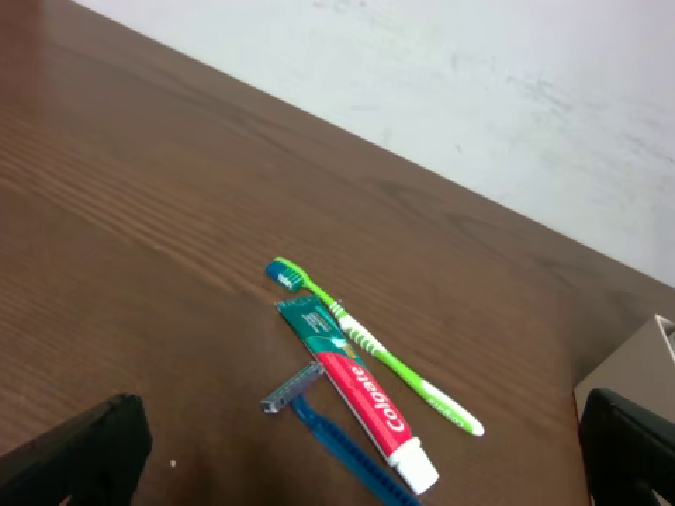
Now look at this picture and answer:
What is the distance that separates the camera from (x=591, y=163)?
0.54 meters

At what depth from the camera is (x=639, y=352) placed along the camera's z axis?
30.3 cm

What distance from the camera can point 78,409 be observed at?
22.2cm

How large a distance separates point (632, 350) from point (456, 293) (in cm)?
14.2

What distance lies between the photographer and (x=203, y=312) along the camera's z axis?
0.962 feet

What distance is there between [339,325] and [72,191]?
215 mm

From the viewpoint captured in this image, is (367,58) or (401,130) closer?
(367,58)

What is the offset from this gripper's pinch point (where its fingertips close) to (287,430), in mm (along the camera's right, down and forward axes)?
(-30, 64, 155)

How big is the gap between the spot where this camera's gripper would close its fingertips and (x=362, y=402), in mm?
175

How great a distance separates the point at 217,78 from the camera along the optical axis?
1.899ft

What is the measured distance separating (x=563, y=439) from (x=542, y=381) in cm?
4.9

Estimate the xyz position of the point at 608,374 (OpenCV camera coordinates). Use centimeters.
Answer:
(19.8, 8.9, 32.4)

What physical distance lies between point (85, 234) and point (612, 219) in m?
0.58

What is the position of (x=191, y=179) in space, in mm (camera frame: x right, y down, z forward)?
(-125, -64, 398)

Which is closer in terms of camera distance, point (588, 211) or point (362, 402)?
point (362, 402)

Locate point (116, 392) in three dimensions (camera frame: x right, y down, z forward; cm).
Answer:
(-11.2, 7.1, 23.5)

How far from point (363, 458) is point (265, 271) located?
152 mm

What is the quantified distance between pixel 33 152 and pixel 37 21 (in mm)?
274

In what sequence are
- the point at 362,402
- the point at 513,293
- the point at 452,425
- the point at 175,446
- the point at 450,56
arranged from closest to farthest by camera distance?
the point at 175,446 < the point at 362,402 < the point at 452,425 < the point at 513,293 < the point at 450,56

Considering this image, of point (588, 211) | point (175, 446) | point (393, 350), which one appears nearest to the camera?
point (175, 446)

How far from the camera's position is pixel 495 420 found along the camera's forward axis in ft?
1.01

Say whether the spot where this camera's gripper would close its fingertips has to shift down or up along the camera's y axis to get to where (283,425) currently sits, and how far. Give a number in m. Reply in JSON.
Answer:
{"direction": "down", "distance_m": 0.061}

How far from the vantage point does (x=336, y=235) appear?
40.9 centimetres

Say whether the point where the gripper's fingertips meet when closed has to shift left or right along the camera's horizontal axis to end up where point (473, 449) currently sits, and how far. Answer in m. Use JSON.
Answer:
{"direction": "right", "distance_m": 0.083}

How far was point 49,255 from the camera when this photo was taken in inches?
11.25

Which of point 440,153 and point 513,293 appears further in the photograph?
point 440,153

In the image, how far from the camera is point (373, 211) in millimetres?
464
